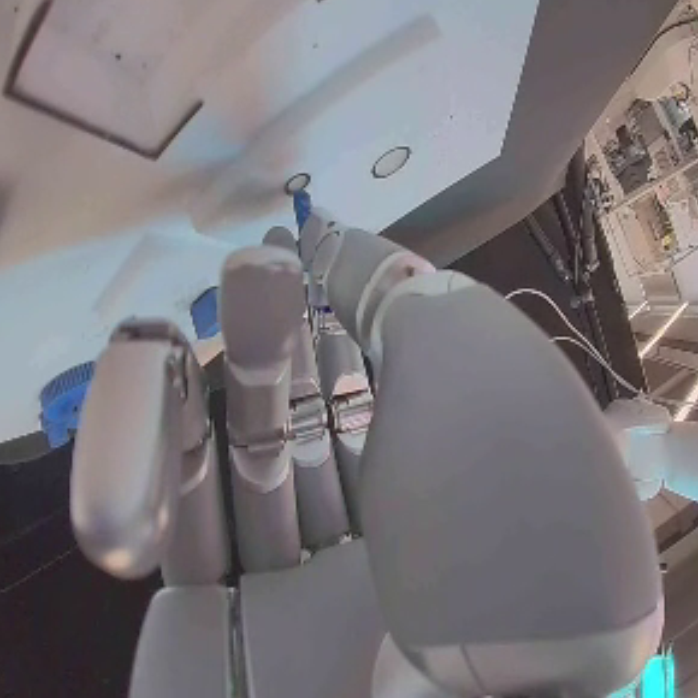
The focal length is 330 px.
how much farther is the point at [184, 215] compared to the point at [210, 128]
[meters]
0.029 m

please estimate depth for the point at [328, 25]
[meters]
0.074 m

How far does the point at [545, 44] lie from the point of view of this shot (meters)?
0.113 m

distance camera the point at [484, 157]
[meters]
0.218 m

How far away does the point at [123, 246] sit from the point where this was shot (meters)?
0.110 m

Let me check the distance from the point at [184, 215] to the point at [484, 157]. [meters]
0.210 m

Where along the depth axis is the point at [578, 133], counting from the camera (meters)?
0.263 m

